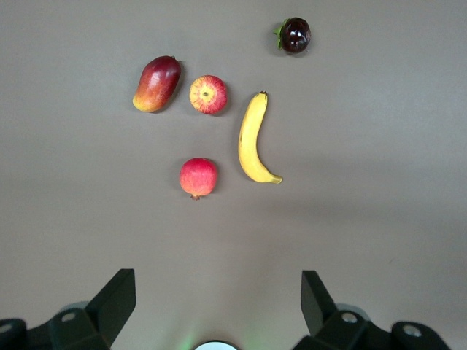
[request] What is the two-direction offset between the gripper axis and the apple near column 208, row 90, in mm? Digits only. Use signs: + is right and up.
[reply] (-42, 193)
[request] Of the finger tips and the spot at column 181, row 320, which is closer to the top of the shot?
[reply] the finger tips
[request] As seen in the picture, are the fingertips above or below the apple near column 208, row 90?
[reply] below
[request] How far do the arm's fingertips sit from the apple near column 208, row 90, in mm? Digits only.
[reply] 429
